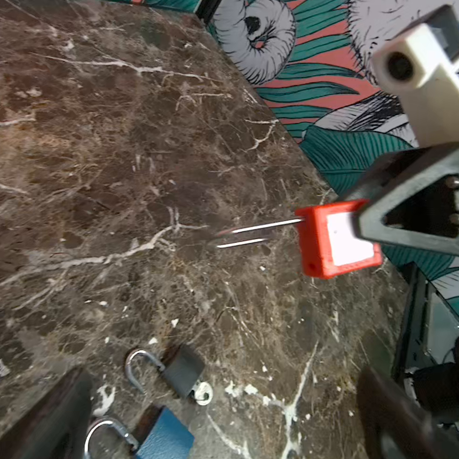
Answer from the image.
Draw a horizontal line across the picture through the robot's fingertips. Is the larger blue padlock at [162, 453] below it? yes
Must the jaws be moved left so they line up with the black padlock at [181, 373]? yes
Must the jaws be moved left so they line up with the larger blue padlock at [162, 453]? yes
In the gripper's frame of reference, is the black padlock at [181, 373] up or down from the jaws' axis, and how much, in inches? 6.2 inches down
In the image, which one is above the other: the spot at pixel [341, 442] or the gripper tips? the gripper tips
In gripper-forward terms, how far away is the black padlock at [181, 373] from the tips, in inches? 4.7 inches
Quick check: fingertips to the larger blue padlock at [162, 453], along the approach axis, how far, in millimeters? 70 millimeters
